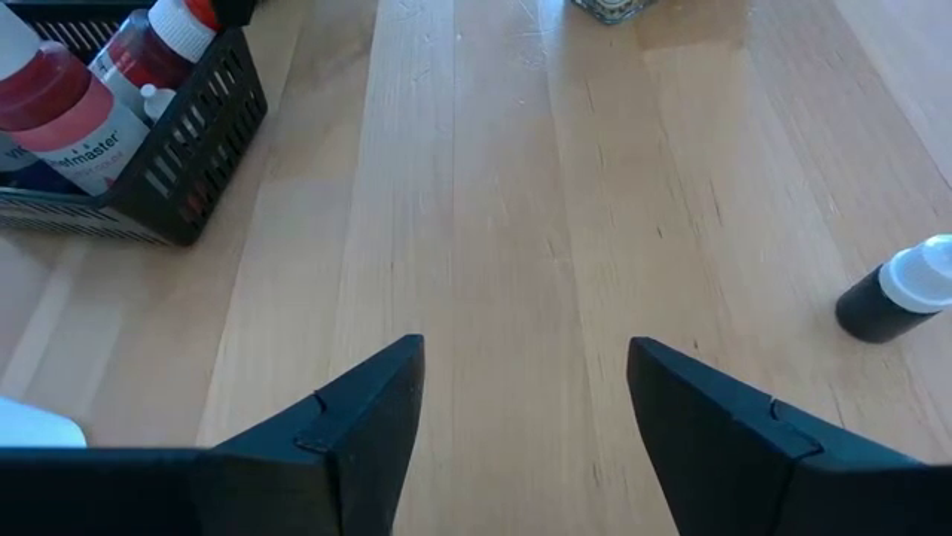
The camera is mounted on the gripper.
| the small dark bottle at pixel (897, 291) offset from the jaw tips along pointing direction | 0.030 m |
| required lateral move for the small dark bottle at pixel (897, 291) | right |
